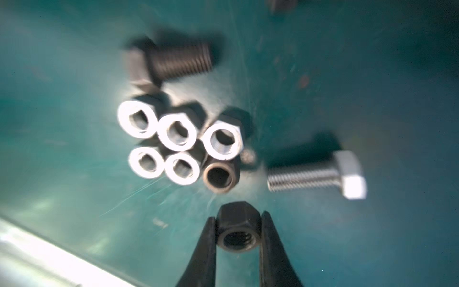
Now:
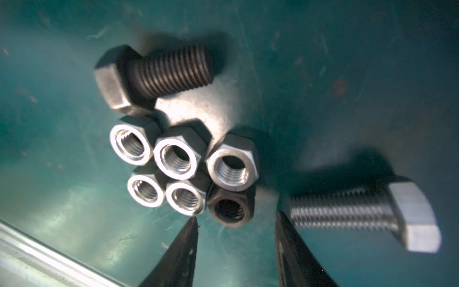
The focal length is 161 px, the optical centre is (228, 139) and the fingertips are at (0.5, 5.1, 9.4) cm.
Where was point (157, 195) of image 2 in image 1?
[156, 168]
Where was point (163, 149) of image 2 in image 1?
[168, 124]
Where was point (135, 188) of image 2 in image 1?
[138, 160]
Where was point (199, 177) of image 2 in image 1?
[195, 151]
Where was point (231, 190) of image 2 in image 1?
[222, 160]
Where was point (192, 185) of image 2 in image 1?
[189, 156]
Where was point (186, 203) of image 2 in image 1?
[181, 174]
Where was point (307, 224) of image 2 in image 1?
[279, 187]
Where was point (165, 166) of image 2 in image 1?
[167, 139]
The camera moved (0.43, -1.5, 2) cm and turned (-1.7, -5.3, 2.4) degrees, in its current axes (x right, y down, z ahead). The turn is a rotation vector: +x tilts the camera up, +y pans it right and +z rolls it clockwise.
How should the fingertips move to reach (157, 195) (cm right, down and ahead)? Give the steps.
In image 1: (156, 168)
Lens distortion: small
With the camera's turn undone = (156, 168) rotated by (1.7, 5.3, -2.4) degrees = (175, 165)
Parallax in y = 165 - 195 = -30 px
Pixels from centre = 165 - 139 = 26 px
Depth = (focal length * move down - pixels from centre * move ahead) / parallax = (161 * (-1.5) - 26 * 2) / (-30) = (-241.5 - 52) / (-30) = -293.5 / (-30) = 9.8 cm
Right of the camera ~ -4.3 cm
Down from the camera ~ 3.2 cm
Offset = (right, down, depth) - fingertips = (-4.3, 3.2, 9.8) - (0.5, 5.1, 9.4) = (-4.8, -1.9, 0.4) cm
Would the fingertips close on that exact spot? maybe
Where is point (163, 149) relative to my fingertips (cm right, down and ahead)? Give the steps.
In image 1: (168, 124)
Lens distortion: small
With the camera's turn undone = (168, 124) rotated by (1.7, 5.3, -2.4) degrees = (184, 122)
Parallax in y = 122 - 149 = -27 px
Pixels from centre = 122 - 139 = -17 px
Depth = (focal length * move down - pixels from centre * move ahead) / parallax = (161 * (-1.5) - (-17) * 2) / (-27) = (-241.5 - (-34)) / (-27) = -207.5 / (-27) = 7.7 cm
Right of the camera = (x - centre x) * depth / focal length = (163 - 228) * 7.7 / 161 = -3.1 cm
Down from the camera = (y - centre y) * depth / focal length = (149 - 139) * 7.7 / 161 = 0.5 cm
Offset = (right, down, depth) - fingertips = (-3.1, 0.5, 7.7) - (0.5, 5.1, 9.4) = (-3.6, -4.6, -1.7) cm
Would the fingertips close on that exact spot? no
